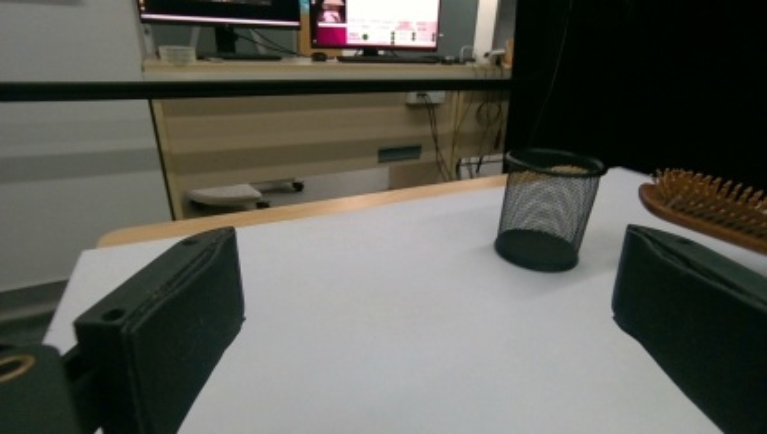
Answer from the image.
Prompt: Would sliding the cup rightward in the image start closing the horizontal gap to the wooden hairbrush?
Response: yes

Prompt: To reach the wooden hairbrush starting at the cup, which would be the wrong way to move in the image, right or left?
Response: left

